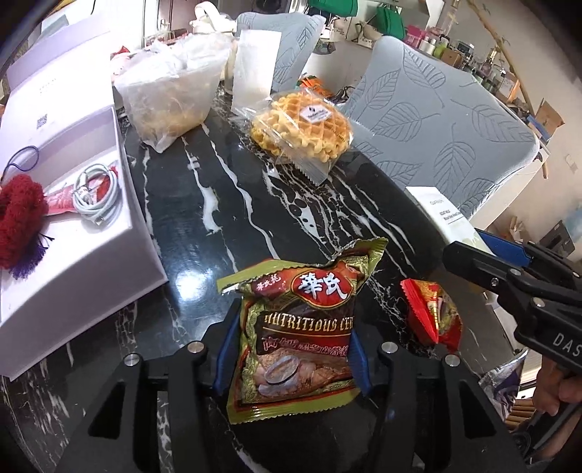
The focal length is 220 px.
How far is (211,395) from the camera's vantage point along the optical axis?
0.063 meters

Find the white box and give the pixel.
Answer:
[73,262]

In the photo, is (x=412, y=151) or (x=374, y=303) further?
(x=412, y=151)

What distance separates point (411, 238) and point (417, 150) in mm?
307

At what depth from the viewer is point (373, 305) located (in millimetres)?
152

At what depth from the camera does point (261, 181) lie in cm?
20.1

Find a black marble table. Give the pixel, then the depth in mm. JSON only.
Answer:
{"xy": [226, 189], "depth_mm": 188}

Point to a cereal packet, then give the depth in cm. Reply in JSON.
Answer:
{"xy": [297, 323], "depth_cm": 8.4}

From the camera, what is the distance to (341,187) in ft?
0.713

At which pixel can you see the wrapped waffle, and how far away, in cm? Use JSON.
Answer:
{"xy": [301, 131], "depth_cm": 18.3}

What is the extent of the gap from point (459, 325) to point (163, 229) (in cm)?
23.8

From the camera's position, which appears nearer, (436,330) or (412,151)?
(436,330)

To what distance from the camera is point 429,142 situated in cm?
36.1

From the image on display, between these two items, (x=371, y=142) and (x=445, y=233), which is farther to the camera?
(x=371, y=142)

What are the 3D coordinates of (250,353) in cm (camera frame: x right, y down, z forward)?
(-1.7, 4.6, 8.7)

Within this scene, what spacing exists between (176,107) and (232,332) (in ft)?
0.755

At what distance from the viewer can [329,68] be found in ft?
5.220

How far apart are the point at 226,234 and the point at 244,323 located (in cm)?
8.7

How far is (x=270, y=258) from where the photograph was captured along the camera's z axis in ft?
0.523

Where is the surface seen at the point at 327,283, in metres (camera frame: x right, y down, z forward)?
(0.015, 0.015, 0.088)

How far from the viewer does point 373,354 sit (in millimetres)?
73
